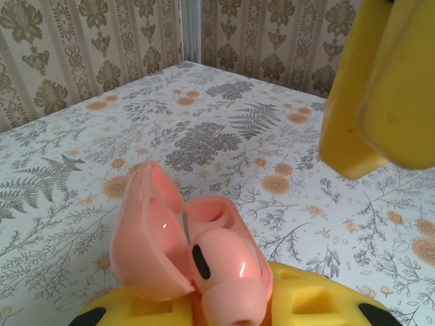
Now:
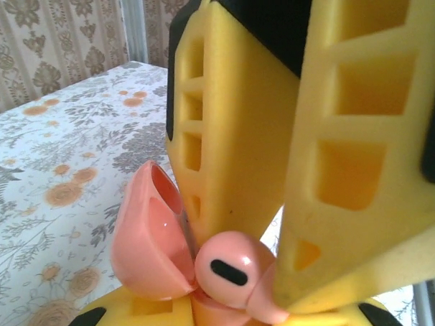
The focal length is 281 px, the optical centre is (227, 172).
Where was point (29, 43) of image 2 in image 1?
[96, 43]
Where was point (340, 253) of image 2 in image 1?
out of view
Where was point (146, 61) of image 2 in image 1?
[199, 61]
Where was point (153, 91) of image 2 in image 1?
[206, 91]
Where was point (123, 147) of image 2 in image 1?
[176, 145]
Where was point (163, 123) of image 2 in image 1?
[214, 123]
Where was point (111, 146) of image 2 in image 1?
[164, 144]
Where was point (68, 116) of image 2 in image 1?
[125, 112]
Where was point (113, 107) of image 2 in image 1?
[167, 105]
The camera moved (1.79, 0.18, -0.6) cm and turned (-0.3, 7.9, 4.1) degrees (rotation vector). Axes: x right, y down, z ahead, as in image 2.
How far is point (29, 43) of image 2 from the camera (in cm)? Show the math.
In image 1: (96, 43)
Lens distortion: small
Corrected for the turn = (96, 43) rotated by (0.3, -7.9, -4.1) degrees = (35, 43)
Parallax in x = 35 - 29 = 6 px, too small to triangulate
Estimated depth ≈ 54.5 cm
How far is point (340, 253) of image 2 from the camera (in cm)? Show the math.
In image 1: out of view, so can't triangulate
Estimated depth ≈ 3.9 cm
